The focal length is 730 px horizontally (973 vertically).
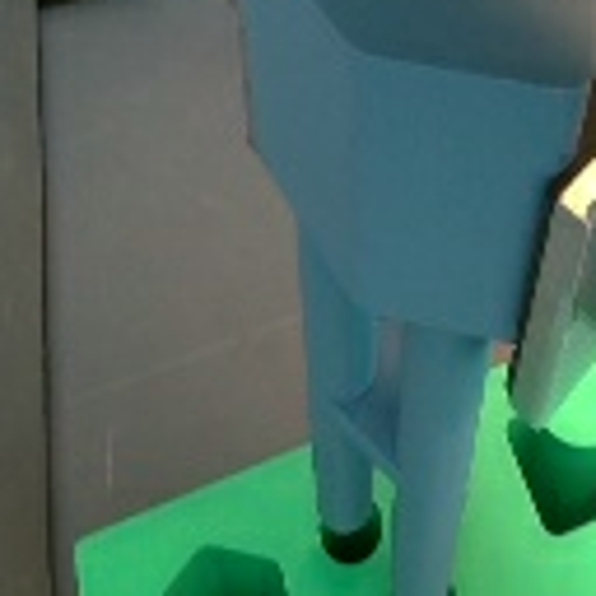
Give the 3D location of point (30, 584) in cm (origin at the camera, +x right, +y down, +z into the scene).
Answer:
(-10.7, 8.6, 29.3)

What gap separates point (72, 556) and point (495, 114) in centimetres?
25.7

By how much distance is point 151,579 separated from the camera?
0.817ft

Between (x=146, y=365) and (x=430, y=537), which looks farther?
(x=146, y=365)

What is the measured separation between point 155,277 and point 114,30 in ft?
0.563

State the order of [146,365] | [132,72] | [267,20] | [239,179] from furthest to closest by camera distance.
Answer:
[132,72] → [239,179] → [146,365] → [267,20]

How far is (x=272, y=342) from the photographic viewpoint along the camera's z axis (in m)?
0.356

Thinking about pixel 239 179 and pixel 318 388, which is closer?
pixel 318 388

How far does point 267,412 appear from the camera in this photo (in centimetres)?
33.6

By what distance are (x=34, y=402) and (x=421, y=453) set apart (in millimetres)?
225

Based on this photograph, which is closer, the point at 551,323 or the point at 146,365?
the point at 551,323

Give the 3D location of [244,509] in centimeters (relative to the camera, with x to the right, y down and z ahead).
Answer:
(-1.9, 5.7, 25.7)

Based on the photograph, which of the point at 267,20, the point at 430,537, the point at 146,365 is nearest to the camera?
the point at 267,20

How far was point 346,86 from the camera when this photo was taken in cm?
12.2

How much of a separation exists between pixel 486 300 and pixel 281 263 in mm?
248

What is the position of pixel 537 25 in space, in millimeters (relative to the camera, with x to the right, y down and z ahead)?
(39, -33, 120)

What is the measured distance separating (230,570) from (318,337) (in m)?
0.110

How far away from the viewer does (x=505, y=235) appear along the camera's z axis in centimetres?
12.7

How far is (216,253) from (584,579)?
0.744 feet

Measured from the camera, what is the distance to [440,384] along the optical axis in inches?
6.30

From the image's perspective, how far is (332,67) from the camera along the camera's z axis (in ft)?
0.408

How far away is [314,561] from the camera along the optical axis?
0.244 m

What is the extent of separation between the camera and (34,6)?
508mm
